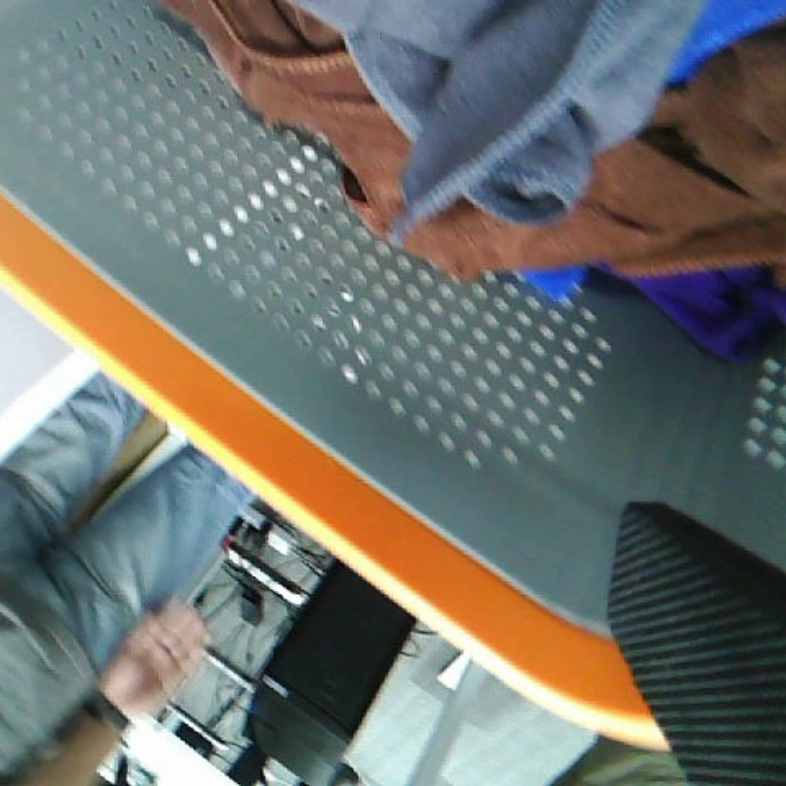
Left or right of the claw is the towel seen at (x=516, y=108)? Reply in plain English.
I'm going with right.
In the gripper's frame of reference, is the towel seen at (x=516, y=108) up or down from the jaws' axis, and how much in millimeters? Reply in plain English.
57 millimeters up.
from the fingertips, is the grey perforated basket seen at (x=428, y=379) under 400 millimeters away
Yes
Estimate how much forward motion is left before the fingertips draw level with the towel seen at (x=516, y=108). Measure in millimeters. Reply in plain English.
Roughly 126 millimeters ahead of the tips.
